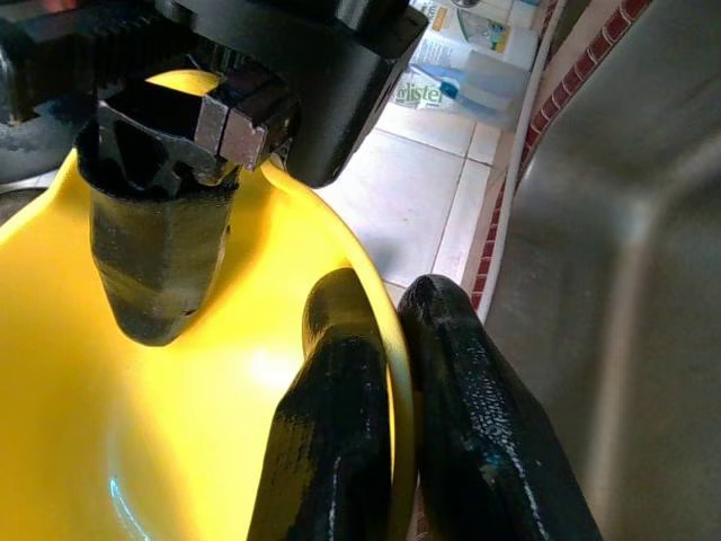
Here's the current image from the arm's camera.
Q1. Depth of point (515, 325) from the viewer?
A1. about 44 centimeters

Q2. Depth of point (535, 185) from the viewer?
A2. about 47 centimeters

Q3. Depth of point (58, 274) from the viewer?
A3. about 12 centimeters

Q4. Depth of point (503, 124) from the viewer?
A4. about 53 centimeters

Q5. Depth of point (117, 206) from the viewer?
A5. about 8 centimeters

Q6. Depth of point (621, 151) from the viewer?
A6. about 43 centimeters

